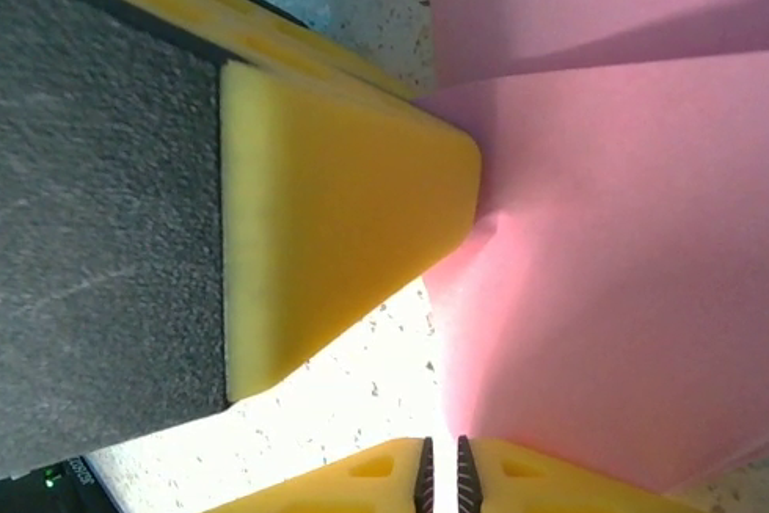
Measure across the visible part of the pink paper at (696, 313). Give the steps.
Real size ≈ 5.0 cm
Endpoints: (672, 62), (712, 471)
Size in the image = √((712 − 672)² + (471 − 62)²) = 411 px
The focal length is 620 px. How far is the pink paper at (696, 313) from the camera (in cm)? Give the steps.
Distance = focal length × real size / size in the image = 620 × 5.0 / 411 = 7.5 cm
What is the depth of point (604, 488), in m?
0.07
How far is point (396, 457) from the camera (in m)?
0.08
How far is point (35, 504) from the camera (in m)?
0.34
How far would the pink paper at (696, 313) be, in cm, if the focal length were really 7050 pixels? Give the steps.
Distance = focal length × real size / size in the image = 7050 × 5.0 / 411 = 85.8 cm
